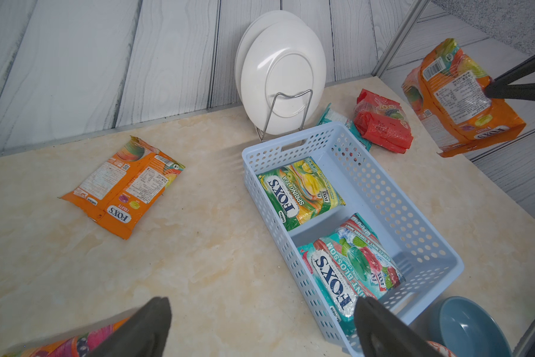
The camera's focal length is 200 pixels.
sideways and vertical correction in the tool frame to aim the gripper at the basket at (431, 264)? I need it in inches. right: 12.5, down: 7.5
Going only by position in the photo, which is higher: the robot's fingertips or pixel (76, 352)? the robot's fingertips
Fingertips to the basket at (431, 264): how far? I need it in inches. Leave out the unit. 16.5
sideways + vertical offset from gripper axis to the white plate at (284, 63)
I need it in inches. right: 2.1, up: 4.5
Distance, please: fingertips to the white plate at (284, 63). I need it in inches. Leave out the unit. 15.2
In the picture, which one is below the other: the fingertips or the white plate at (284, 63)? the fingertips
